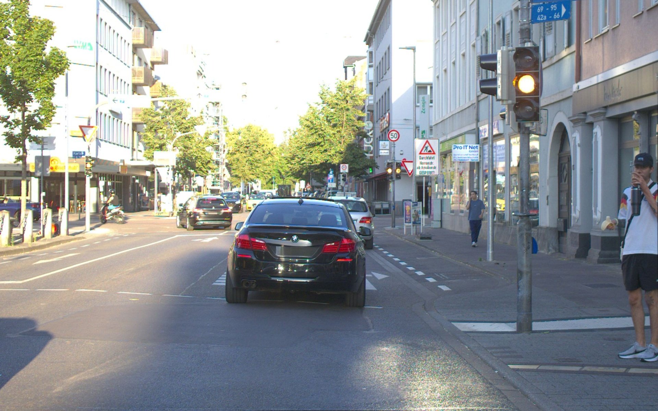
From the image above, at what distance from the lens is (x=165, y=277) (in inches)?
799

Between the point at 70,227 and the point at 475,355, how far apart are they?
3356 cm

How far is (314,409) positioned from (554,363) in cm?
335

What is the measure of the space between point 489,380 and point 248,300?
21.0ft

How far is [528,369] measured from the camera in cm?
1023

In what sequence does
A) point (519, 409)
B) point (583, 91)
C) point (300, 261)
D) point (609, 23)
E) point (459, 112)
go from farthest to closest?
1. point (459, 112)
2. point (583, 91)
3. point (609, 23)
4. point (300, 261)
5. point (519, 409)

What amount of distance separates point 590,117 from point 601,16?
224 centimetres

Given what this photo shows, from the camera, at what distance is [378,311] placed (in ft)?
50.9

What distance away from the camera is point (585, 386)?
9.17 meters

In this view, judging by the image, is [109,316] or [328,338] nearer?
[328,338]

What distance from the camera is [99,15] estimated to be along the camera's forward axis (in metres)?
74.0

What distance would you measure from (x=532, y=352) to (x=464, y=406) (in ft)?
10.5

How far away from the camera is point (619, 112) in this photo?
2414 cm

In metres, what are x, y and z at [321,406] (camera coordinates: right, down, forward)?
(-0.03, 1.41, 8.15)

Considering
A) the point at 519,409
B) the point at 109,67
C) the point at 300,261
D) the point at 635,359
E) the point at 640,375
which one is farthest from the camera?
the point at 109,67

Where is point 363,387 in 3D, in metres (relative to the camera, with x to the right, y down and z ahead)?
(0.28, 1.43, 9.11)

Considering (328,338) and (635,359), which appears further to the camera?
(328,338)

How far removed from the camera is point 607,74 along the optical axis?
2516cm

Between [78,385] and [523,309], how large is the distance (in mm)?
8086

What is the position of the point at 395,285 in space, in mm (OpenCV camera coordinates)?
(1215, 1467, 20705)

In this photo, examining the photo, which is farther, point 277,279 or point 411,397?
point 277,279

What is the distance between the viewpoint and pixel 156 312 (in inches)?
560

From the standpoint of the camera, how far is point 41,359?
33.6ft
